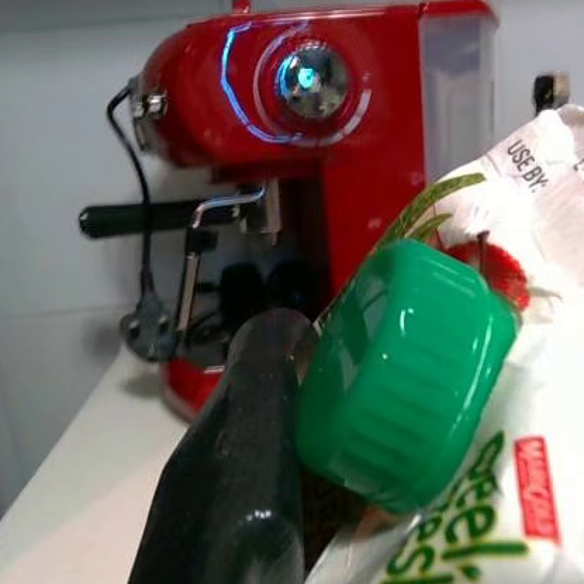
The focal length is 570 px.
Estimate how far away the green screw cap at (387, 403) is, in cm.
6.3
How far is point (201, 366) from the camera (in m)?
0.410
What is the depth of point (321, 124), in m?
0.365
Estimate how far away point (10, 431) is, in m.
0.608
